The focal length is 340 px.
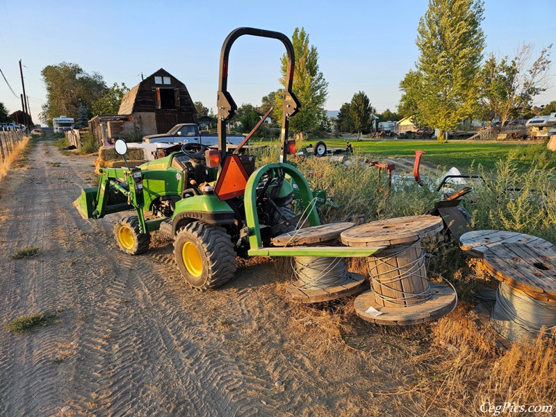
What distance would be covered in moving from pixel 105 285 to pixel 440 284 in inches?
152

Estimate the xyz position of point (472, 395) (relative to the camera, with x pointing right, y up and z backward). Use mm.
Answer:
(1333, -1285, -2355)

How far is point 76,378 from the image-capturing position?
8.82 feet

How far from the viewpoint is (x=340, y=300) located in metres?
3.69

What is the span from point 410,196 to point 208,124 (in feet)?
125

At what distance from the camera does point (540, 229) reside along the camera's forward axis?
3.88m

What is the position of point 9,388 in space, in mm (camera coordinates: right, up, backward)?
(-2059, -1377, -2631)

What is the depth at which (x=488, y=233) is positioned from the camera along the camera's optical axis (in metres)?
3.40

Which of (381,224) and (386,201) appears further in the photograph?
(386,201)

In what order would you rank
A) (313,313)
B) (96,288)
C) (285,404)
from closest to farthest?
1. (285,404)
2. (313,313)
3. (96,288)

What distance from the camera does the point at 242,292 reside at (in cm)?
400

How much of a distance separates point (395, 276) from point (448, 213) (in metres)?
1.70

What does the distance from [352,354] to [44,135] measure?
6317cm

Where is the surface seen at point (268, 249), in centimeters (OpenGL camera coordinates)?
(-9, -40, -334)

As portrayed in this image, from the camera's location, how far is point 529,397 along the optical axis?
7.47 ft

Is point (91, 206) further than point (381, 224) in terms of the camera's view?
Yes

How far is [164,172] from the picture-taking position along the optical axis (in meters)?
5.03

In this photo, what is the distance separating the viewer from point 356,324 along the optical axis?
325cm

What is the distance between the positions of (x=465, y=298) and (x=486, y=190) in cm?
181

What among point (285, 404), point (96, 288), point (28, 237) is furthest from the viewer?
point (28, 237)

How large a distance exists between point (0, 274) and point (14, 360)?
2312 millimetres

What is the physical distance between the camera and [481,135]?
36188 mm

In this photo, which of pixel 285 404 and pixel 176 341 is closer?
pixel 285 404
